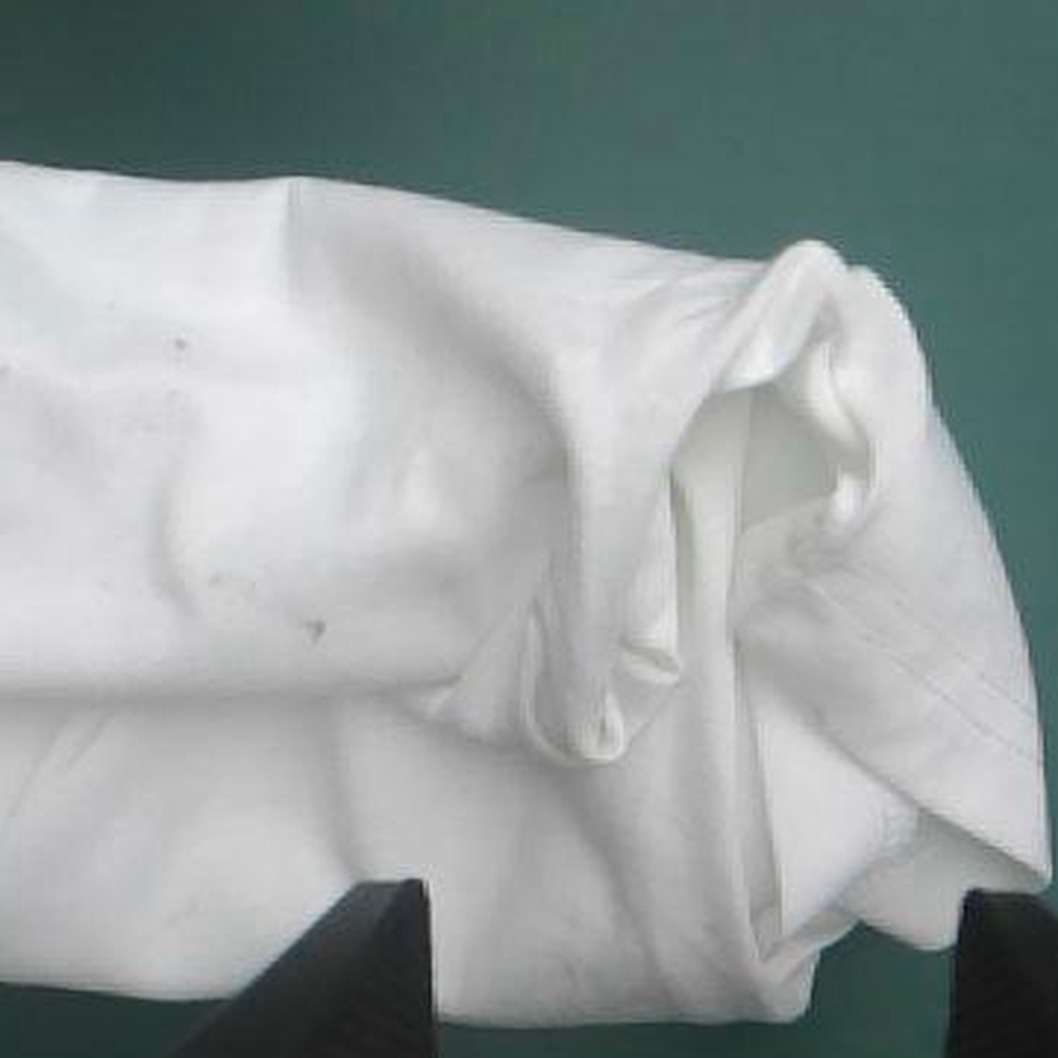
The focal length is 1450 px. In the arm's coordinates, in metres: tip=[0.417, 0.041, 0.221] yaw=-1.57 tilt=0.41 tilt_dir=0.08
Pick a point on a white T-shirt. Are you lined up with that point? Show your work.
White T-shirt: at (709, 697)
Going straight down, the gripper lands at: (706, 820)
Error right in the image ~ 0.000 m
Error up in the image ~ 0.023 m
Image right, in the arm's axes = (cos(yaw), sin(yaw)) = (cos(-1.57), sin(-1.57)) = (0.001, -1.000)
Image up, in the arm's axes = (-sin(yaw), cos(yaw)) = (1.000, 0.001)
Move = error right * image right + error up * image up = 0.000 * (0.001, -1.000) + 0.023 * (1.000, 0.001) = (0.023, 0.000) m
Goal = tip + move = (0.417, 0.041) + (0.023, 0.000) = (0.440, 0.041) m
Distance to move = sqrt(0.023**2 + 0.000**2) = 0.023 m
Lined up (within 0.02 m)? 0.023 >= 0.02, so no
